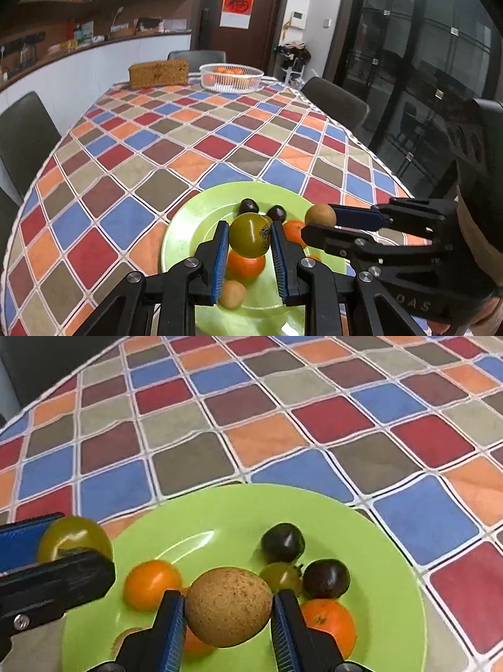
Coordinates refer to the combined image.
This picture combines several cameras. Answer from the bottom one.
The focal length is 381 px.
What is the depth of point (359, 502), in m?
0.285
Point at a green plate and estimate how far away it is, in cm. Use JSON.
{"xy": [384, 561], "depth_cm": 22.4}
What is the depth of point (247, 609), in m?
0.111
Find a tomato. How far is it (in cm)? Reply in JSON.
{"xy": [76, 537], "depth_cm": 12.8}
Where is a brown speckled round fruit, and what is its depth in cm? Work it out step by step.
Pixel: (227, 607)
Endpoints: (185, 609), (272, 604)
Apparent span = √((272 − 185)² + (609 − 604)²) = 87 px
Real span ≈ 2.7 cm
Distance from the camera = focal length × real span ÷ apparent span = 381 × 2.7 ÷ 87 = 11.8 cm
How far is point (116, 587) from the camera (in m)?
0.243
